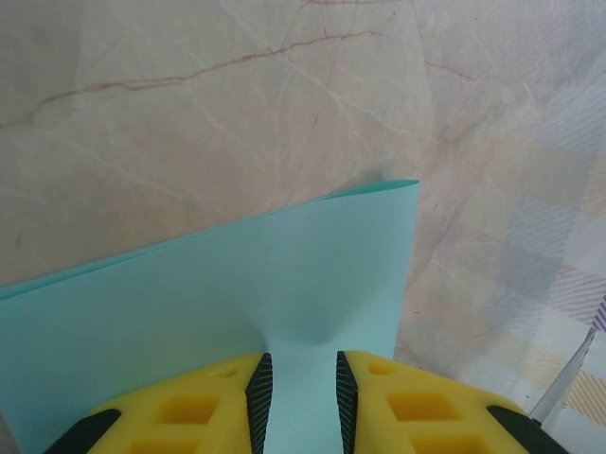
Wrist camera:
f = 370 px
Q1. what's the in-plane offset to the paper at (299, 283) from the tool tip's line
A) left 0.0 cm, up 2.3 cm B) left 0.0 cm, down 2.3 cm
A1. A

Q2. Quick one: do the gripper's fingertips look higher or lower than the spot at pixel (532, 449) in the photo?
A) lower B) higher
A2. B

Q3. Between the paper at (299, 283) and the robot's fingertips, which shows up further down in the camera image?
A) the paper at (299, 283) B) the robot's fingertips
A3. B

